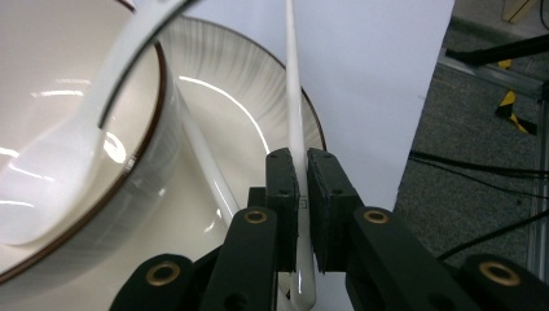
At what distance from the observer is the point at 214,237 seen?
5.14 inches

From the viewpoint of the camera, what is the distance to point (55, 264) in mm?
68

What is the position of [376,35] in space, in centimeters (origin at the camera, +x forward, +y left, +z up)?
(19.6, -7.2, 8.4)

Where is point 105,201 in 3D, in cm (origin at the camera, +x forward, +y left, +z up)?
(6.8, 4.1, -1.1)

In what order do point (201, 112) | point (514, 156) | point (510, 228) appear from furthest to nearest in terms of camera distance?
point (514, 156) → point (510, 228) → point (201, 112)

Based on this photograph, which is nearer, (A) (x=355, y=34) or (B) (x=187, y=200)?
(B) (x=187, y=200)

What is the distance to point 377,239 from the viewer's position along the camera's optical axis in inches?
2.41

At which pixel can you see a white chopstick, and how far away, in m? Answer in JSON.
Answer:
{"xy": [293, 83], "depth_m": 0.137}

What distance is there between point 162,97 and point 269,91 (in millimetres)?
74

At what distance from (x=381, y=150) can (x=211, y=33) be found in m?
0.114

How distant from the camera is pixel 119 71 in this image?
90 millimetres

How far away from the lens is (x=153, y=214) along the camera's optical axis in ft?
0.439

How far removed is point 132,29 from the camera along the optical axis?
0.288 feet

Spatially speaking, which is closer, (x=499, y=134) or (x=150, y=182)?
(x=150, y=182)

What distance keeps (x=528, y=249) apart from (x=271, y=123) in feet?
3.094

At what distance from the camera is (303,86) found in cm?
17.5

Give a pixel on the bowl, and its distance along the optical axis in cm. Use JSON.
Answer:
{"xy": [34, 65], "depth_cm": 11.6}

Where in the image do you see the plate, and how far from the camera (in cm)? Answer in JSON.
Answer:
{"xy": [240, 110], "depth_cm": 15.5}

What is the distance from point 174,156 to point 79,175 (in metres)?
0.043

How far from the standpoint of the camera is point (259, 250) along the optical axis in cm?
5.9
